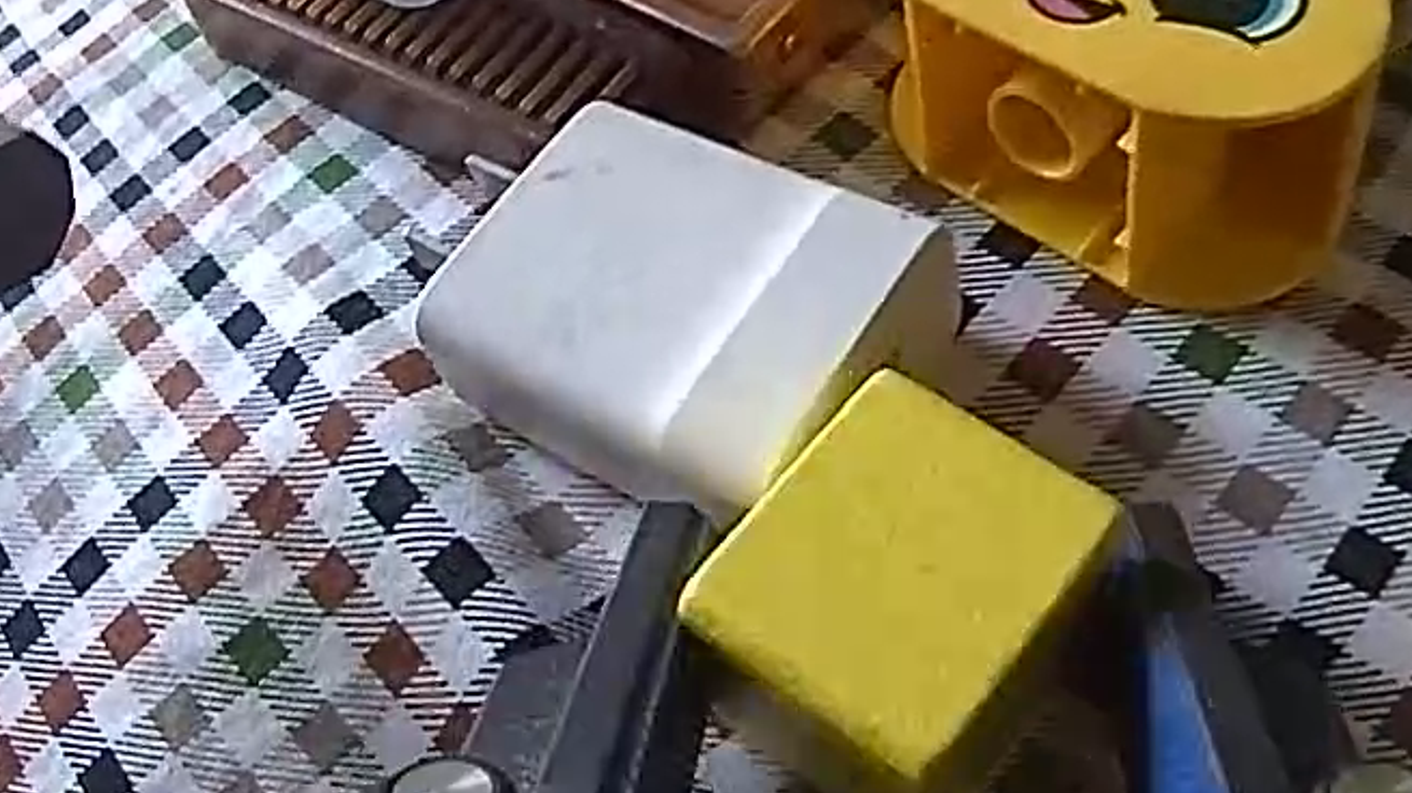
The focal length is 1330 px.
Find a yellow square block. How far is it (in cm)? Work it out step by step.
Pixel: (902, 578)
Opposite edges: (764, 498), (1029, 690)
Size in the image = sqrt((1029 - 764)^2 + (690 - 498)^2) = 327 px
True size: about 2.6 cm
Distance from the camera = focal length * true size / size in the image = 1330 * 2.6 / 327 = 10.6 cm
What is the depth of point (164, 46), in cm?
20.4
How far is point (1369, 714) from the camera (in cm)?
11.6
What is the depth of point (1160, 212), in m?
0.140
